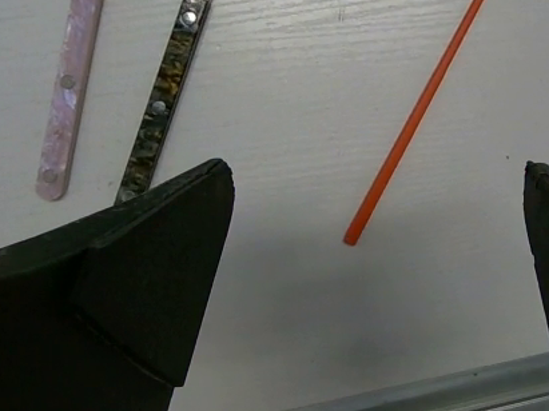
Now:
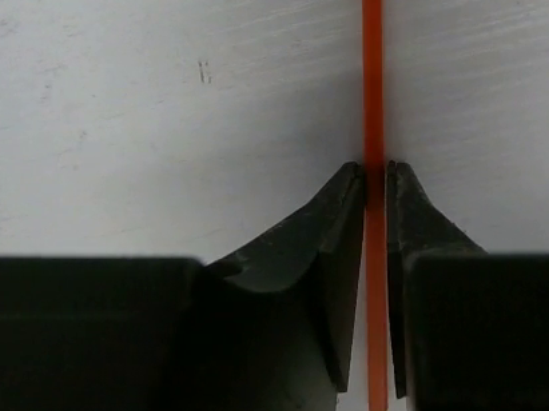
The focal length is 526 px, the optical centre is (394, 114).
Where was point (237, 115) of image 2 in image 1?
[354, 40]
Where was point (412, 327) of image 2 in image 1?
on the gripper
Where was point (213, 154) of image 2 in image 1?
[337, 61]
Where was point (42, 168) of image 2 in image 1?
[244, 57]
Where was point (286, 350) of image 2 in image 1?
on the gripper
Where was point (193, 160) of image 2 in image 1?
[325, 63]
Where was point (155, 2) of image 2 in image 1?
out of view
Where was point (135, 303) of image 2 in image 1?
on the gripper
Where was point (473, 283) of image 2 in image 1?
on the gripper
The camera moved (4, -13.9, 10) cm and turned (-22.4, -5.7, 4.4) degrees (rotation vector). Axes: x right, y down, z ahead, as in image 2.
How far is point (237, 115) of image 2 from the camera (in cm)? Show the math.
In image 1: (354, 40)
Lens distortion: small
Without the rotation = (354, 40) rotated by (22.4, 5.7, -4.4) degrees = (390, -192)
Parallax in y = -192 − 115 = -307 px
Pixels from centre = -192 − 114 = -306 px
Depth = (focal length × move down − pixels from centre × move ahead) / parallax = (526 × (-13.9) − (-306) × 10) / (-307) = (-7311.4 − (-3060)) / (-307) = -4251.4 / (-307) = 13.8 cm
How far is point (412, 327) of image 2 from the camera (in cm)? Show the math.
In image 1: it moves with the camera, so can't triangulate
Depth ≈ 3.3 cm
